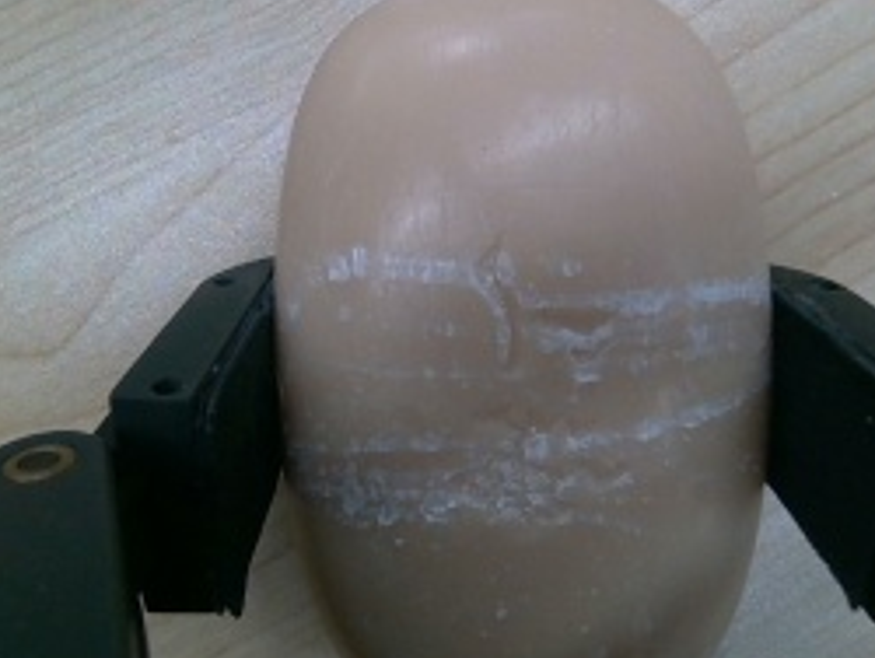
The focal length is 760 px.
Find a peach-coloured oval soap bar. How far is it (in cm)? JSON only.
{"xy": [523, 267], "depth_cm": 6.8}
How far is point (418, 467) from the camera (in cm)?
7.1
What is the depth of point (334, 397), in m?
0.073
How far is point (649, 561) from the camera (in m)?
0.074
